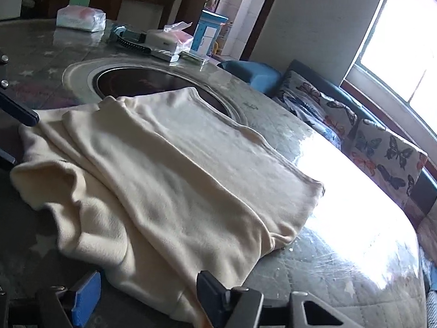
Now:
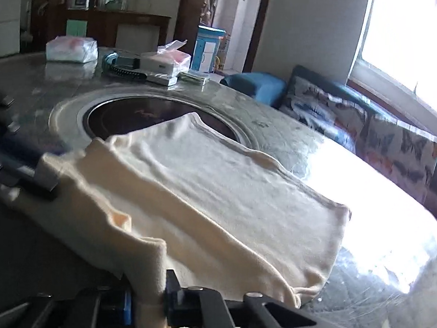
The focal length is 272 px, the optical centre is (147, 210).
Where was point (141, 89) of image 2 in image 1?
[145, 62]
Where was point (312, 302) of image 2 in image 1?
[284, 250]
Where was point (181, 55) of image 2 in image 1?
[185, 36]
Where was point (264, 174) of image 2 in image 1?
[250, 146]
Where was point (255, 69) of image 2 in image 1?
[253, 58]
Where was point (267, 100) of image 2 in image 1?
[261, 88]
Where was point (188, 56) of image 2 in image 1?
[191, 37]
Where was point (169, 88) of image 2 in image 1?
[171, 64]
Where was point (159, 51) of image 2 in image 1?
[165, 30]
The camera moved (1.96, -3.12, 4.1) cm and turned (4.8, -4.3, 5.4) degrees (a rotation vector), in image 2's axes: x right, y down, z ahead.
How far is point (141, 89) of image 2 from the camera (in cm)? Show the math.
In image 1: (145, 62)
Lens distortion: too large to triangulate
Depth ≈ 49.8 cm
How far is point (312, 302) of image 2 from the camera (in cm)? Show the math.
In image 1: (284, 250)
Lens distortion: too large to triangulate
Depth ≈ 18.8 cm
